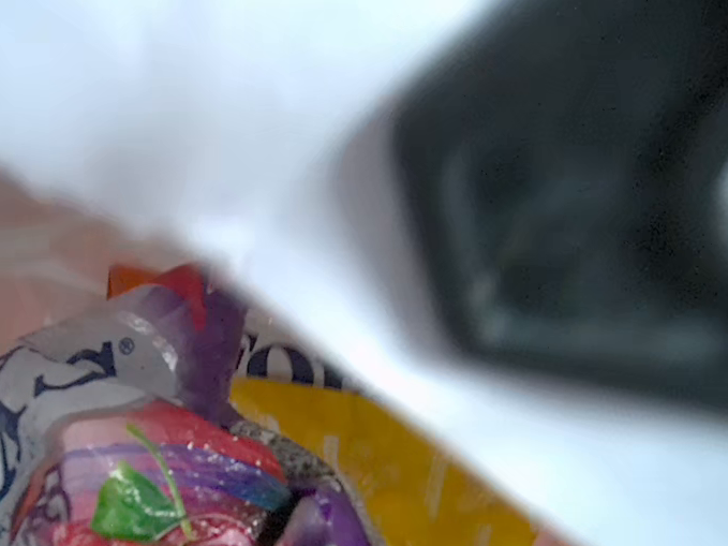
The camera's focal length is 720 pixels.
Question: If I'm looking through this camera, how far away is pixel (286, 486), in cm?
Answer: 9.2

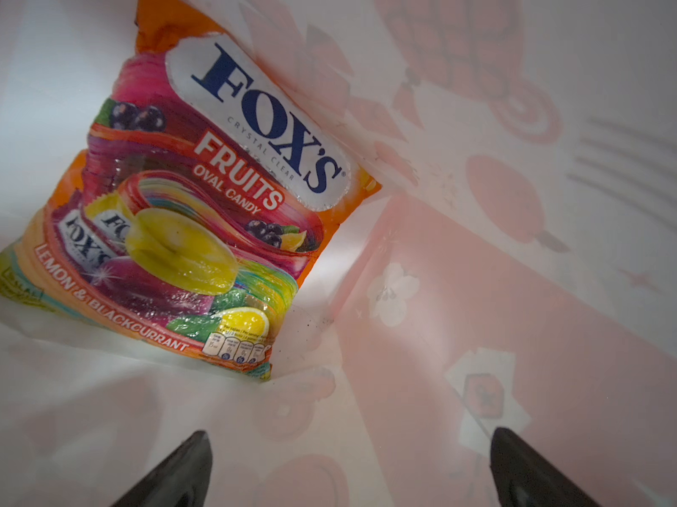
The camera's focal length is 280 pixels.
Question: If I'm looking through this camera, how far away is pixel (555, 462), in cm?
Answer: 12.7

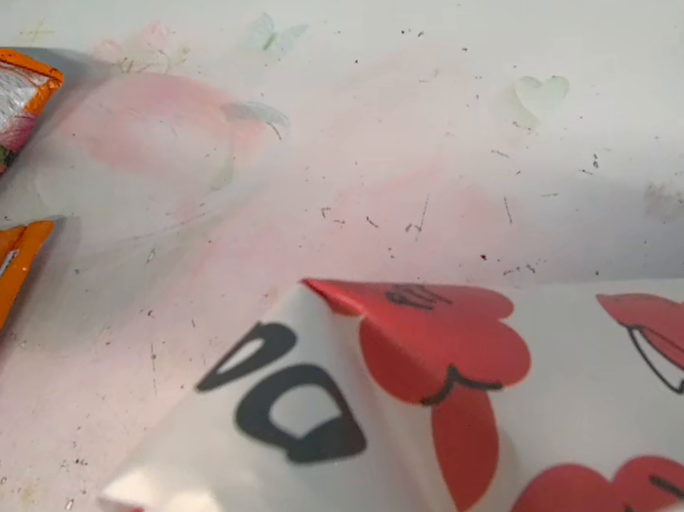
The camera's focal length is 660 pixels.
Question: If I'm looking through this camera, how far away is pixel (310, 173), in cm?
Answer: 41.5

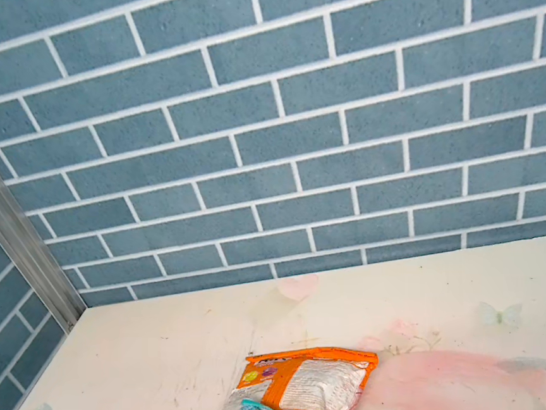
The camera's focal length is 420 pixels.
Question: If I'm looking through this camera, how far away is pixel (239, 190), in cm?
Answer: 53.7

